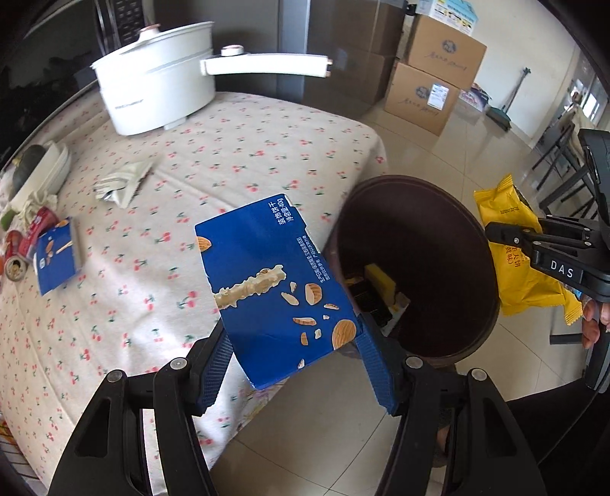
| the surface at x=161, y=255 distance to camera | 19 cm. |
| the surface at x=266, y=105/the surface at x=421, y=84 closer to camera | The surface at x=266, y=105. |
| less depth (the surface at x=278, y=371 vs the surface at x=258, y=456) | The surface at x=278, y=371. |
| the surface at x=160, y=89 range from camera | 25 cm. |
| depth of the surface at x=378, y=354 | 8 cm. |
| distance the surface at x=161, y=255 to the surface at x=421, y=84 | 123 cm. |
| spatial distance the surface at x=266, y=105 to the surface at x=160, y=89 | 19 cm. |
